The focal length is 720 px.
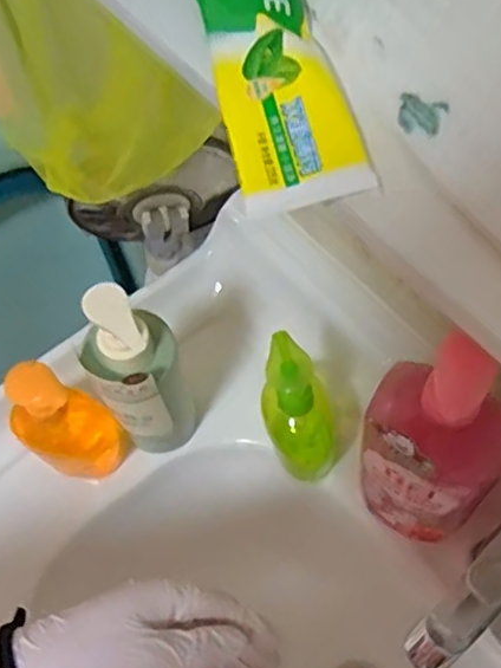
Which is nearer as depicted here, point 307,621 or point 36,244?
point 307,621

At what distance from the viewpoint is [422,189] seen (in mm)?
329

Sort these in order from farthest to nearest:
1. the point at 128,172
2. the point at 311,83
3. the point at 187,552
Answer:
the point at 187,552, the point at 128,172, the point at 311,83

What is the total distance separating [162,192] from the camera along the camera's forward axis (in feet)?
2.198

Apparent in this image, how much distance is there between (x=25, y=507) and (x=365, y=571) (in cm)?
32.6

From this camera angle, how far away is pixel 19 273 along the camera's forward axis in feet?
3.653

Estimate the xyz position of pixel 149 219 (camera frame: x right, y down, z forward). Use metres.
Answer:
(-0.091, -0.102, 0.675)

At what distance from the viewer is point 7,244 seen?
1061 millimetres

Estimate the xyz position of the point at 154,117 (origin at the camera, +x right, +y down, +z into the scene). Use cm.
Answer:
(-7.4, -16.6, 58.7)

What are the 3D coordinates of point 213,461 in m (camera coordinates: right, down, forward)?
(-0.035, 0.120, 0.664)

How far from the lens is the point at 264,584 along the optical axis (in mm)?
680

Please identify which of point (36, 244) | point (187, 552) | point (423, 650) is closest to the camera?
point (423, 650)

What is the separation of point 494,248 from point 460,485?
209 millimetres

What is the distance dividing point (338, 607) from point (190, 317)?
0.318m

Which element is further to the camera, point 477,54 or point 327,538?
point 327,538

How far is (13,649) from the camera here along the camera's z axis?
0.351 metres

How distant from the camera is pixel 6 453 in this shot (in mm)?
656

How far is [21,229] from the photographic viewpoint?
1.049 m

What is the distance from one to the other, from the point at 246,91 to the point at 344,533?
45.9 cm

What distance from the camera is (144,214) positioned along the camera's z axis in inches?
26.46

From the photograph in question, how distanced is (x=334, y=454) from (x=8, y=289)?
27.14 inches

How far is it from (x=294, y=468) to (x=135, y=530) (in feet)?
0.532

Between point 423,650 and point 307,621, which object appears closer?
point 423,650
